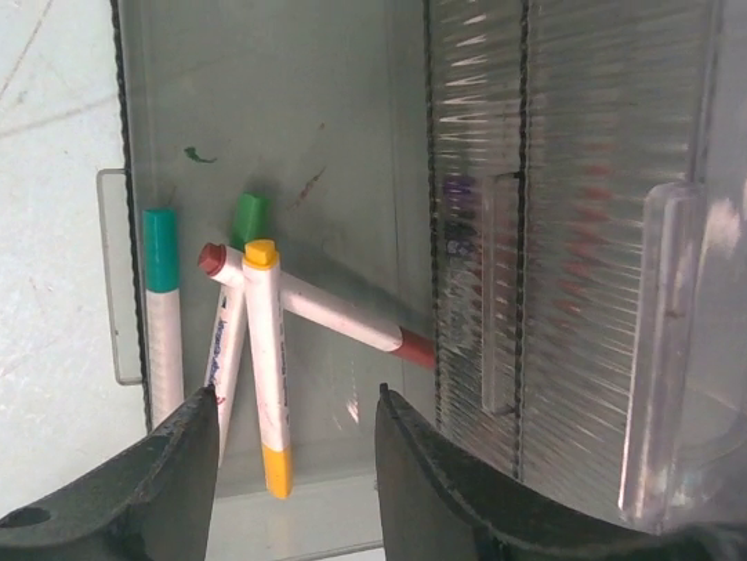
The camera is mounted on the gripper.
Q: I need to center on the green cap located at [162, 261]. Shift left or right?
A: left
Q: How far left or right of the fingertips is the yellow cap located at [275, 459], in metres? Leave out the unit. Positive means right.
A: -0.010
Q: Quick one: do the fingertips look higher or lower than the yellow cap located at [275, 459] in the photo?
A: higher
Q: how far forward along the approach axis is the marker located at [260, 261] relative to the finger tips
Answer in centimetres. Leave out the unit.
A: 6.7
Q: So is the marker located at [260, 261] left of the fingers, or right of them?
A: left
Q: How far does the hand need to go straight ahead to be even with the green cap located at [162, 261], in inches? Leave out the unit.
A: 3.1
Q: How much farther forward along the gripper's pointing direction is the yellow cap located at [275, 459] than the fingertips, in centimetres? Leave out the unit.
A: 3.8
